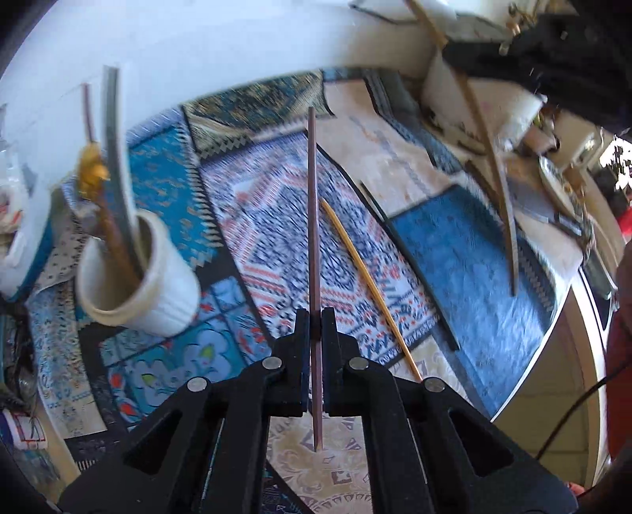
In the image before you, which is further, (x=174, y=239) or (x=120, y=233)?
(x=174, y=239)

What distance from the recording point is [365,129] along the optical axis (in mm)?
367

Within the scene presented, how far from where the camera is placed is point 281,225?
0.264 m

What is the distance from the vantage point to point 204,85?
0.270 meters

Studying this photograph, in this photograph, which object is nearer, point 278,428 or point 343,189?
point 278,428

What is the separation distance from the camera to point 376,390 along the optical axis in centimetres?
6.5

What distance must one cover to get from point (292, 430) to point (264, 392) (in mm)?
156

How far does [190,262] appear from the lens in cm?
23.2

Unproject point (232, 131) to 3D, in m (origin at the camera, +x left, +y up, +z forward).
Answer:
(0.133, 0.195, 0.333)

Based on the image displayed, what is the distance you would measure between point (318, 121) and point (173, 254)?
0.314 metres

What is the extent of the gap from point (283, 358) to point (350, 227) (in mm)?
208

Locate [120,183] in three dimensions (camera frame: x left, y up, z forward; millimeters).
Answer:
(145, 52, 129)

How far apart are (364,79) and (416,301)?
414 mm

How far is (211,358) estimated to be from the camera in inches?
7.64

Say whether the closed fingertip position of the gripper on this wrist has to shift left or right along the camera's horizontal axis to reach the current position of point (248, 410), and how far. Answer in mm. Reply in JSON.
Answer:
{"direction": "left", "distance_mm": 19}

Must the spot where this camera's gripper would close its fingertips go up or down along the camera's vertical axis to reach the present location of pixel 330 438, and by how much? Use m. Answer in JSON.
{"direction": "down", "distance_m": 0.131}

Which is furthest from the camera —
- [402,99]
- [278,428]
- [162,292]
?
[402,99]

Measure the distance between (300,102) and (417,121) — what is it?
0.779 ft

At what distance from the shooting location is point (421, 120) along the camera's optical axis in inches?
16.28

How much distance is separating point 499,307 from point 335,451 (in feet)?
0.862

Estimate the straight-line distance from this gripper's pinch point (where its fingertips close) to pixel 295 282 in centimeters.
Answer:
10.9

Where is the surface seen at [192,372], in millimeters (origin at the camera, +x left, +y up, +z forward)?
(115, -109, 185)

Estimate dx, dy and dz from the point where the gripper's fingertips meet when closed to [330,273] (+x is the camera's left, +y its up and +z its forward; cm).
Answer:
(-1.4, 1.5, 11.5)

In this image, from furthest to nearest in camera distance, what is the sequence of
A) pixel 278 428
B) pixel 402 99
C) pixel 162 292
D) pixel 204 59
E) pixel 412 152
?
pixel 402 99 → pixel 412 152 → pixel 204 59 → pixel 278 428 → pixel 162 292

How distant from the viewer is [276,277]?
23.7cm

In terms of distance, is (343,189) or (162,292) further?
(343,189)

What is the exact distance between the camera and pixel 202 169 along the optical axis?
0.954 ft
